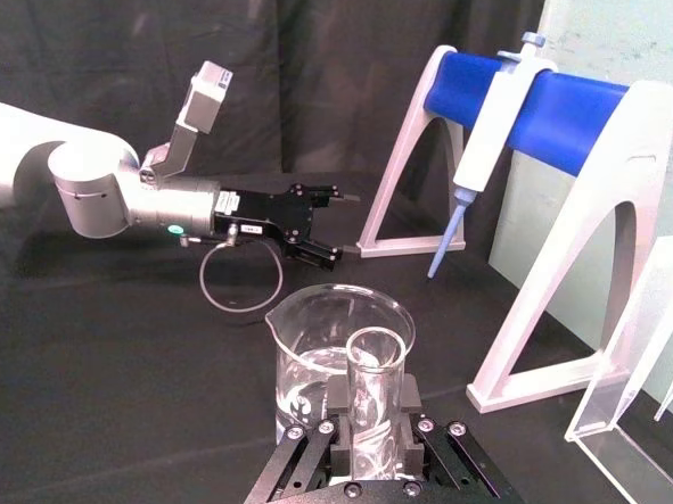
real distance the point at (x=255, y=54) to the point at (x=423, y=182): 43.0 cm
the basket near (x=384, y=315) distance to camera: no basket in this image
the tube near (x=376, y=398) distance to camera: 13.7 cm
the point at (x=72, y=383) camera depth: 38.2 cm
